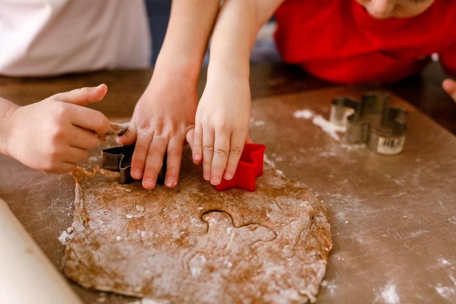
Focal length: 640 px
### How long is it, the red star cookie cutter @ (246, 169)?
Roughly 59 millimeters

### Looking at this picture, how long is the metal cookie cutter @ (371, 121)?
Roughly 92 millimeters

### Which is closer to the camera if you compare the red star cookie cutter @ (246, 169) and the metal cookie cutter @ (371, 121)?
The red star cookie cutter

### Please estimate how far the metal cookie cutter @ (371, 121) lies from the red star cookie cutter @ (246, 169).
Roughly 220 millimeters

